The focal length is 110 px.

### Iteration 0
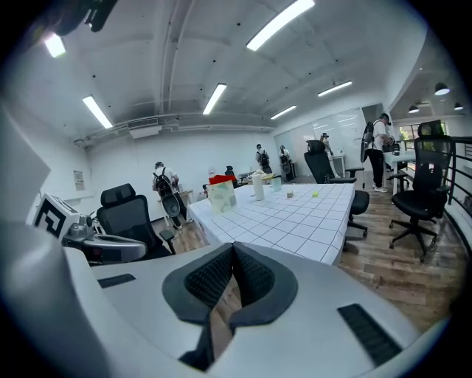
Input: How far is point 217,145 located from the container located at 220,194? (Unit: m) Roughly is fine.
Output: 4.1 metres

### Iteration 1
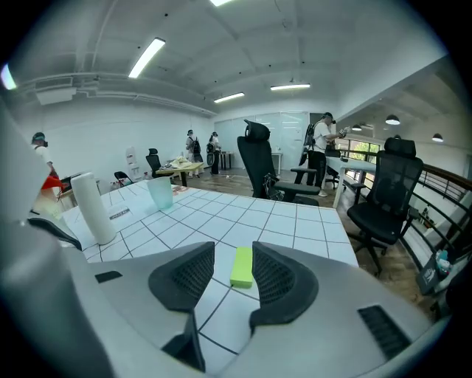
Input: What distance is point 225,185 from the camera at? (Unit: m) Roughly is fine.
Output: 3.0 metres
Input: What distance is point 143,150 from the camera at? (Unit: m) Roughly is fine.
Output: 2.8 metres
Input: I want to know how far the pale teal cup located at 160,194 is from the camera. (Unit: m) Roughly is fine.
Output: 0.3 metres
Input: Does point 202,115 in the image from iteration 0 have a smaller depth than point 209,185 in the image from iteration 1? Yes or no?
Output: No

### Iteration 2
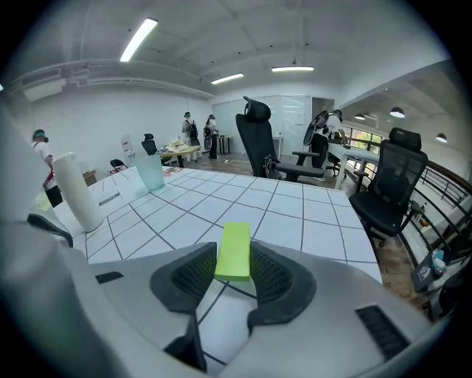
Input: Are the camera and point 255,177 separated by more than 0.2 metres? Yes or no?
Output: Yes
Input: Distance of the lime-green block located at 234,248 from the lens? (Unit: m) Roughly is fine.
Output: 0.1 metres
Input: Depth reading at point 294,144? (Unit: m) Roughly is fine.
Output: 3.9 metres
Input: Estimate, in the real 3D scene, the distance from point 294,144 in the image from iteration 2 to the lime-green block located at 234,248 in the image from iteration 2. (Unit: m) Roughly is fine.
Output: 4.8 metres
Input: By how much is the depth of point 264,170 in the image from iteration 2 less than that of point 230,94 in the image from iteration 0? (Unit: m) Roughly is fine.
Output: 2.7 metres

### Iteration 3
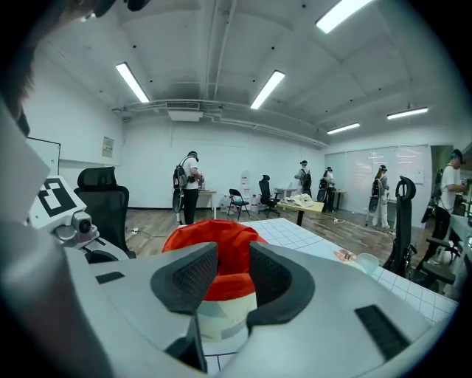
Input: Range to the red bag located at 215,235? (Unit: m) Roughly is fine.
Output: 0.2 metres
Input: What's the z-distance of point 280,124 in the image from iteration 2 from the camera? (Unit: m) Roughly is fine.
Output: 3.9 metres
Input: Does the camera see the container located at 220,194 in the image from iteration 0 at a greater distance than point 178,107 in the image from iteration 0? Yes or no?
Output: No
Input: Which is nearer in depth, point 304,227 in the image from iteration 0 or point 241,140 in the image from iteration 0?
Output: Point 304,227 in the image from iteration 0
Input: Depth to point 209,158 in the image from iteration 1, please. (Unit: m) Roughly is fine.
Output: 3.8 metres
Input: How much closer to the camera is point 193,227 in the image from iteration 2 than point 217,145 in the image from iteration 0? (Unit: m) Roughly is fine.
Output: 4.2 metres
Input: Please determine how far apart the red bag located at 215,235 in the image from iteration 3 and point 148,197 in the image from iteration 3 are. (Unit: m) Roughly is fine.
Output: 3.9 metres
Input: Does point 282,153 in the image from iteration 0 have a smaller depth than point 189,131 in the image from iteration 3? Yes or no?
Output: No
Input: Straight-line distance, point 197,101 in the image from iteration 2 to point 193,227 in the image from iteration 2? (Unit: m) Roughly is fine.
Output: 5.8 metres
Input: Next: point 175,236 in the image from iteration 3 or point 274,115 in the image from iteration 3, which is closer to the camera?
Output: Point 175,236 in the image from iteration 3
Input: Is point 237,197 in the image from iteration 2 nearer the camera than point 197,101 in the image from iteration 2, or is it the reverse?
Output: Point 237,197 in the image from iteration 2
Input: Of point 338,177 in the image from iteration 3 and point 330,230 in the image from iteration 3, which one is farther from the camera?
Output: Point 338,177 in the image from iteration 3
